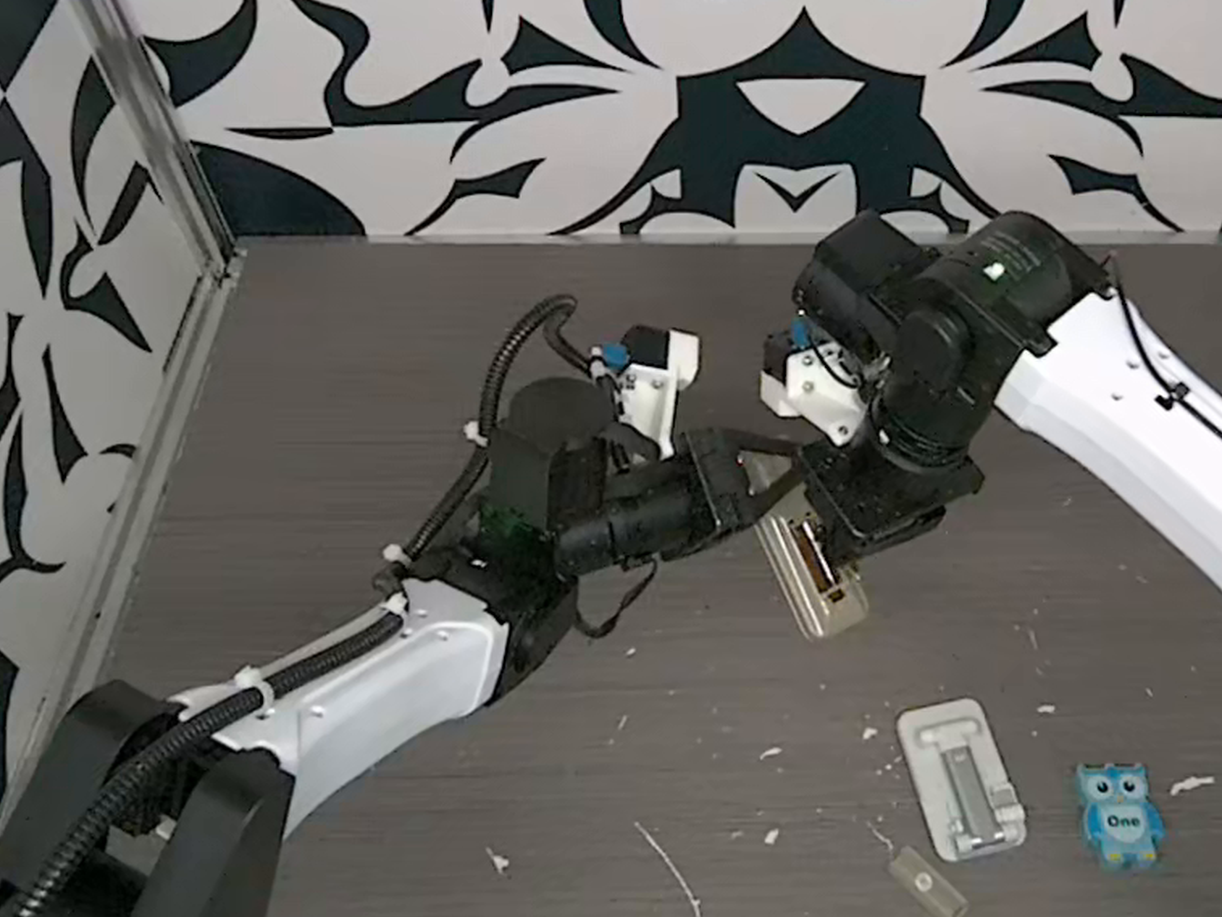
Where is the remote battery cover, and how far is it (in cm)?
(912, 869), 84.4 cm
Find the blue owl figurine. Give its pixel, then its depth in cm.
(1121, 819), 85.1 cm
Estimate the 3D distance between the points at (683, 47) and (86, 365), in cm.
57.9
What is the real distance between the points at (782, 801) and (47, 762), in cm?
53.6
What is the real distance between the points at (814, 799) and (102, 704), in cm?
53.6
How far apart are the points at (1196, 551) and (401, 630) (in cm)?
36.6
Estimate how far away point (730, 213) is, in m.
1.258
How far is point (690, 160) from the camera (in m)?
1.199
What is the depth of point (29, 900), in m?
0.391
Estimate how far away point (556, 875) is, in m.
0.846
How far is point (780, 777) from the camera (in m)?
0.890
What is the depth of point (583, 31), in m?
1.095
